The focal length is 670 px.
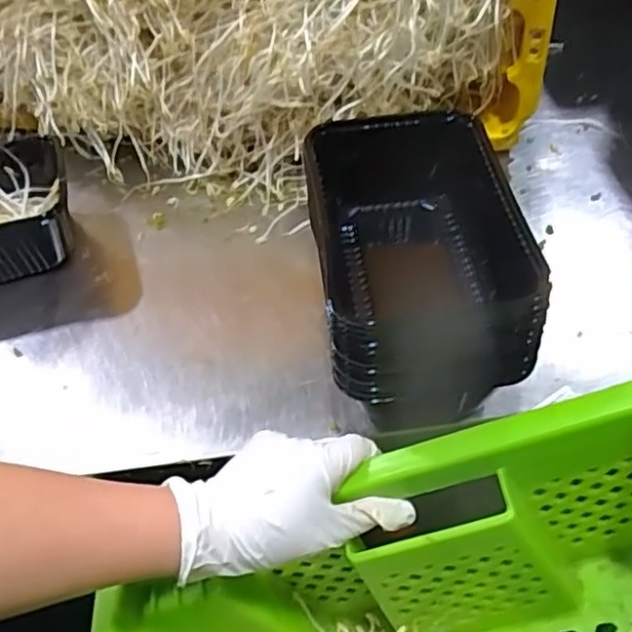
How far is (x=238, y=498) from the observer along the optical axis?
0.363 m

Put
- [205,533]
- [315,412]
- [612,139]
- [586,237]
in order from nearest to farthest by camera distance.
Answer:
[205,533] → [315,412] → [586,237] → [612,139]

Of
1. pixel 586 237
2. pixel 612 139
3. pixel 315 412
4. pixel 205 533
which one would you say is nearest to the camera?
pixel 205 533

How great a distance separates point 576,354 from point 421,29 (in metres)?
0.274

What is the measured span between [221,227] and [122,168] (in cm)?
15.0

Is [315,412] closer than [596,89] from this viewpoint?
Yes

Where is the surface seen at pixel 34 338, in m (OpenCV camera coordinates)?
(-0.215, 0.017, 0.509)

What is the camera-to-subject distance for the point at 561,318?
1.564 ft

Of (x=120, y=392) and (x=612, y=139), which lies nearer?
(x=120, y=392)

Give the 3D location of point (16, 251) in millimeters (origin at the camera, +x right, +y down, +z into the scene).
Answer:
(-236, -51, 524)

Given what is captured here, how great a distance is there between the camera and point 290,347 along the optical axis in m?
0.489

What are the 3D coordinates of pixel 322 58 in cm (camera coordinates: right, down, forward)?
(0.5, -20.6, 53.2)

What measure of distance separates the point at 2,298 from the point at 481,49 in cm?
44.0

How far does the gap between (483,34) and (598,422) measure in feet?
1.096

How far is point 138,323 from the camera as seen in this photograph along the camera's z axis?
1.696 feet

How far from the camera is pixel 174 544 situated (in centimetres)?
34.4

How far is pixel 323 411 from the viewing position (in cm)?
45.1

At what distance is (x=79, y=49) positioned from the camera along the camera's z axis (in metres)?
0.597

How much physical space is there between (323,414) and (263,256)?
16.5 cm

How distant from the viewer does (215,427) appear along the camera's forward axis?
456 millimetres

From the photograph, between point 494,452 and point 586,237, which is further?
point 586,237

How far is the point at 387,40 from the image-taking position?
0.516 m

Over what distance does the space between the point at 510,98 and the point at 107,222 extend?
0.374 m
